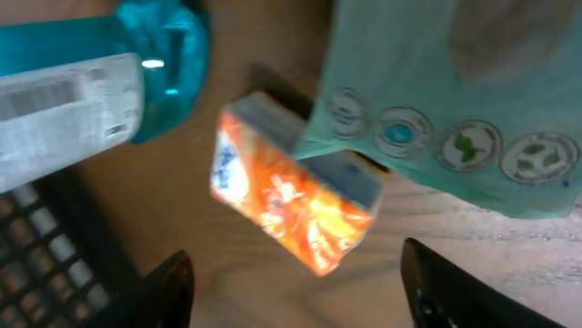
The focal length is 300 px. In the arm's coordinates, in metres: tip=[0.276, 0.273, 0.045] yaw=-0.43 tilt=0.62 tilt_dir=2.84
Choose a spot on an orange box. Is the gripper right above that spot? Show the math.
Orange box: pixel (296, 190)
Going straight down, the gripper lands at: (329, 225)
Error right in the image ≈ -0.015 m
Error up in the image ≈ 0.012 m
Image right, in the arm's axes = (cos(yaw), sin(yaw)) = (cos(-0.43), sin(-0.43)) = (0.909, -0.417)
Image up, in the arm's axes = (-sin(yaw), cos(yaw)) = (0.417, 0.909)
Move = error right * image right + error up * image up = -0.015 * (0.909, -0.417) + 0.012 * (0.417, 0.909) = (-0.009, 0.017) m
New position = tip + move = (0.276, 0.273) + (-0.009, 0.017) = (0.267, 0.290) m
Length of the move = sqrt((-0.009)^2 + 0.017^2) = 0.019 m
Lined up (within 0.02 m)? 0.019 < 0.02, so yes
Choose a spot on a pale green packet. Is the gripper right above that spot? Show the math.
Pale green packet: pixel (436, 91)
Going straight down, the gripper lands at: (329, 225)
Error right in the image ≈ 0.027 m
Error up in the image ≈ 0.059 m
Image right, in the arm's axes = (cos(yaw), sin(yaw)) = (cos(-0.43), sin(-0.43)) = (0.909, -0.417)
Image up, in the arm's axes = (-sin(yaw), cos(yaw)) = (0.417, 0.909)
Move = error right * image right + error up * image up = 0.027 * (0.909, -0.417) + 0.059 * (0.417, 0.909) = (0.049, 0.042) m
New position = tip + move = (0.276, 0.273) + (0.049, 0.042) = (0.325, 0.315) m
Length of the move = sqrt(0.049^2 + 0.042^2) = 0.065 m
Lined up (within 0.02 m)? 0.065 >= 0.02, so no
